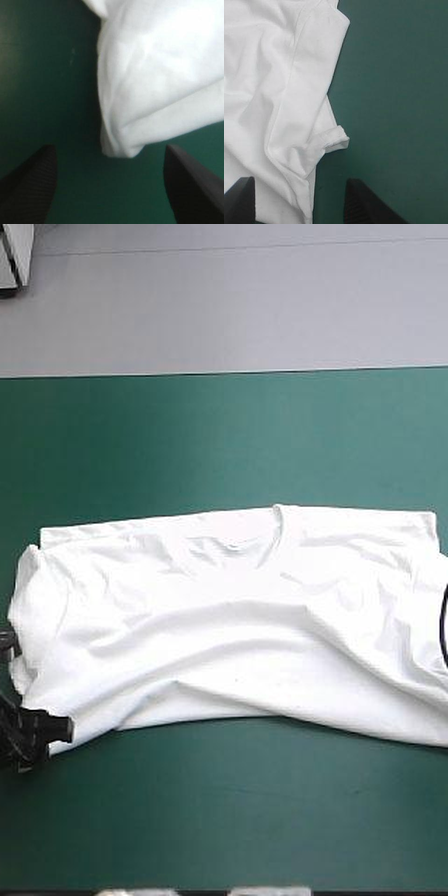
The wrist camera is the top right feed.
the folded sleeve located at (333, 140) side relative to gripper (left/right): right
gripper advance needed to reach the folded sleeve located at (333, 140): 0.175 m
